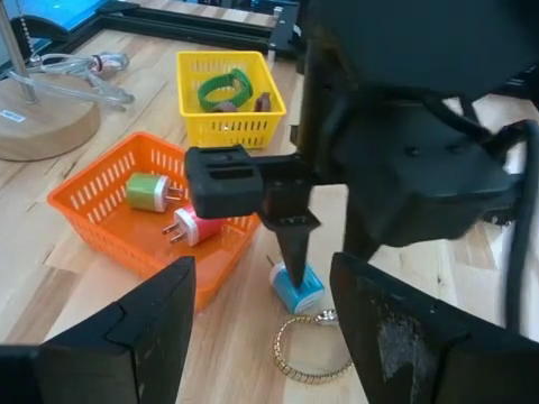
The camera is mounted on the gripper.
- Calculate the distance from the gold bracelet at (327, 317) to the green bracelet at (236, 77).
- 30.4 centimeters
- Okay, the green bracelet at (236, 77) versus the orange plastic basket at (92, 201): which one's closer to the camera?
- The orange plastic basket
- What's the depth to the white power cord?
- 50.2 centimeters
